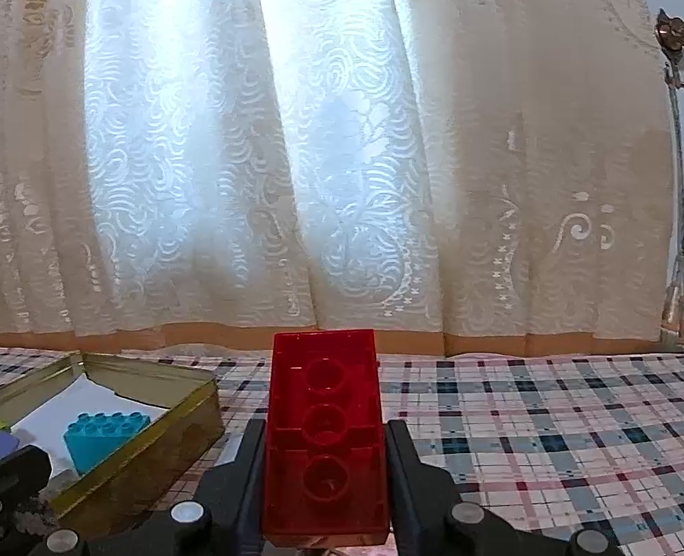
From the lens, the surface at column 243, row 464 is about 0.089 meters away.
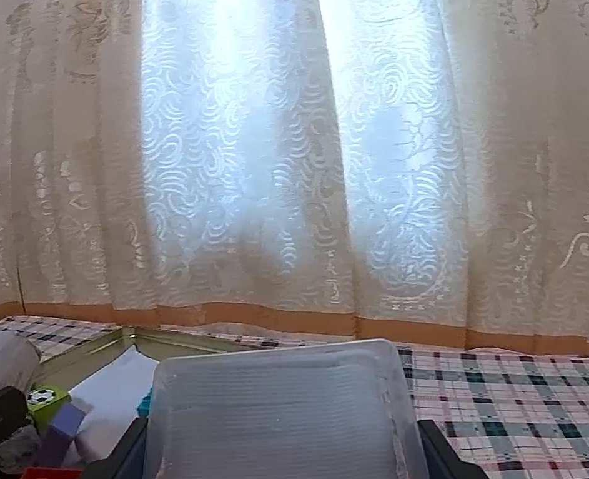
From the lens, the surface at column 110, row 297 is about 0.551 meters away.
